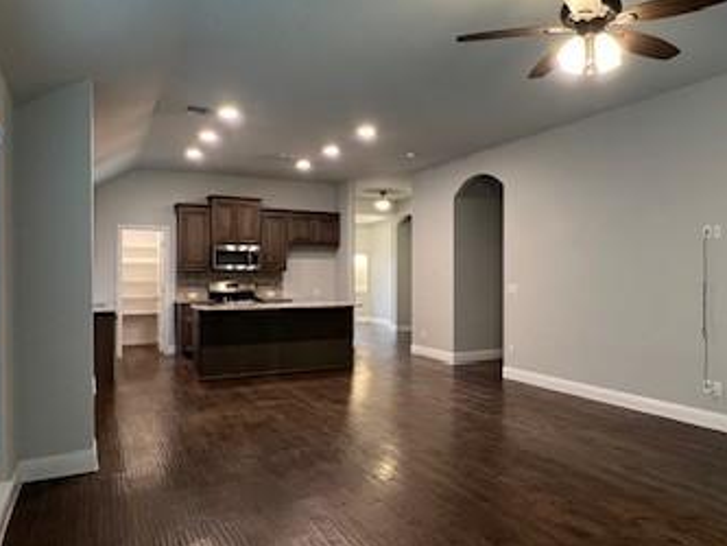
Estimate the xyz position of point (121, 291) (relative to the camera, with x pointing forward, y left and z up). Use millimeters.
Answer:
(9696, 3706, -288)

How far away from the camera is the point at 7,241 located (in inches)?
148

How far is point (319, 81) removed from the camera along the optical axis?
4.81 metres

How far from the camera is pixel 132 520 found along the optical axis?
3307mm

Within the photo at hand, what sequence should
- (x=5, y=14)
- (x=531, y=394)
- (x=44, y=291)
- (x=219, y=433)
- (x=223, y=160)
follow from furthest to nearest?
(x=223, y=160)
(x=531, y=394)
(x=219, y=433)
(x=44, y=291)
(x=5, y=14)

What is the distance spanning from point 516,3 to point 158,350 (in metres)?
8.51

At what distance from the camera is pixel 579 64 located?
284 cm

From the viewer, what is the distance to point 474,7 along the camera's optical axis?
3.32 m

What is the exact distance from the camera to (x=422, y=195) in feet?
28.7

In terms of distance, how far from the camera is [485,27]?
11.8ft

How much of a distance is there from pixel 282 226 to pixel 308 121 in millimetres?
4306

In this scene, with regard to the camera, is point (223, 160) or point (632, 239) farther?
point (223, 160)

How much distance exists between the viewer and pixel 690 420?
4666 millimetres

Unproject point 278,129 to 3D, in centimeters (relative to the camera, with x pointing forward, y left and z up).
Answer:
(654, 88, 156)

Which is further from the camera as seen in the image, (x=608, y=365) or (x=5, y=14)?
(x=608, y=365)

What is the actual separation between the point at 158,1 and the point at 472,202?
5.72 metres

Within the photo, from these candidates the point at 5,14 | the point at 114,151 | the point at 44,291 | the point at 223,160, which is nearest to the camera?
the point at 5,14

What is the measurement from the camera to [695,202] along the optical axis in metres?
4.65

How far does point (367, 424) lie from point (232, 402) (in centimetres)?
169

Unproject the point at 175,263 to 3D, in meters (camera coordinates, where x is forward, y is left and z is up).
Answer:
(9.74, 2.90, 0.16)

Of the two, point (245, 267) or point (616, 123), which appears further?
point (245, 267)

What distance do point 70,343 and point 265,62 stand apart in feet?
7.69

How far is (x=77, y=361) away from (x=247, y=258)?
590cm
